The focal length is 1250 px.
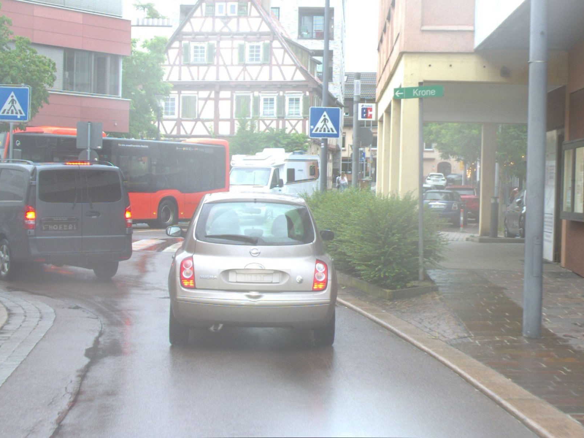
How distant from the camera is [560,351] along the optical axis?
11.6m

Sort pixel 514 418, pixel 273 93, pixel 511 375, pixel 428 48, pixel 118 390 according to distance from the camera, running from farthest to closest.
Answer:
pixel 273 93 → pixel 428 48 → pixel 511 375 → pixel 118 390 → pixel 514 418

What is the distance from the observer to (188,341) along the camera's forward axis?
38.9 feet

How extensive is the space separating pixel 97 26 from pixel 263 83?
83.4 ft

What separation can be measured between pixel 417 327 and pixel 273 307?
2986 mm

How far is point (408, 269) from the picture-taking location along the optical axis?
1696 centimetres

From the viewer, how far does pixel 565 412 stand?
28.5ft

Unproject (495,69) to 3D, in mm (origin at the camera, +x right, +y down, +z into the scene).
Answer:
(3278, -2405, 20160)

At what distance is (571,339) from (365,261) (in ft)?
18.0

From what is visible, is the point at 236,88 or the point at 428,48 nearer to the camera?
the point at 428,48

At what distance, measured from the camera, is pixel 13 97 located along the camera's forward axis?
91.9 feet

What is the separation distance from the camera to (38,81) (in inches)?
1101

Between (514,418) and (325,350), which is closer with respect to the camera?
(514,418)

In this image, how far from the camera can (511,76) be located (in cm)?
2015

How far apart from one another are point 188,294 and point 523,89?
37.3 feet

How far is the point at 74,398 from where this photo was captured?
30.9 ft

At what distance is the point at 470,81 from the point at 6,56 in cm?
1339

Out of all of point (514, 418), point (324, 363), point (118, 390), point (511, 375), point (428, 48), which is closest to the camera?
point (514, 418)

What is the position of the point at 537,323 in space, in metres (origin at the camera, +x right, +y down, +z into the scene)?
(2.42, 1.03, 12.30)

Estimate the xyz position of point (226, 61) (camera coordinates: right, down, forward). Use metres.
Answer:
(-3.67, -8.82, 70.46)

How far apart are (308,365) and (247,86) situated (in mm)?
59657

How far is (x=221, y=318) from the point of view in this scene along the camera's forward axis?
1168cm

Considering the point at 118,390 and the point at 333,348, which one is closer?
the point at 118,390
